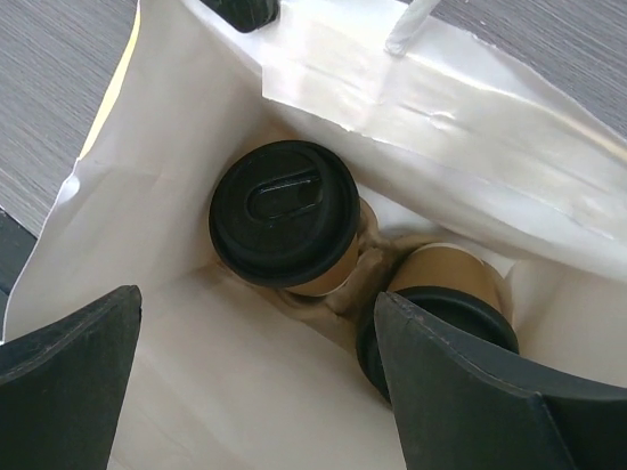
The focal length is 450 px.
The breadth of the black lid near x=286, y=208 is about 8.6 cm.
